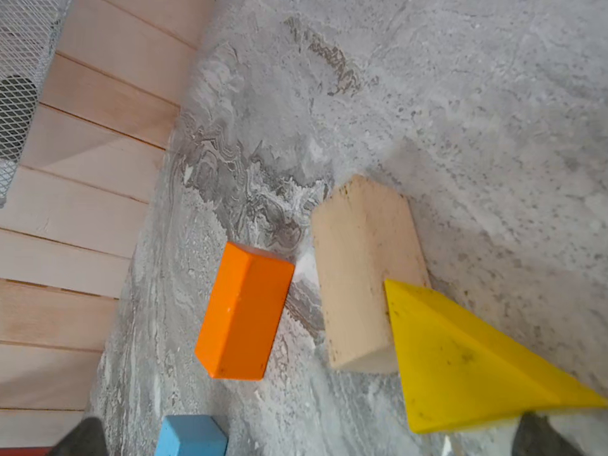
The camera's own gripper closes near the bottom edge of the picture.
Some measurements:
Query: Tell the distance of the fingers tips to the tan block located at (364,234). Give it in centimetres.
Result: approximately 6.5 centimetres
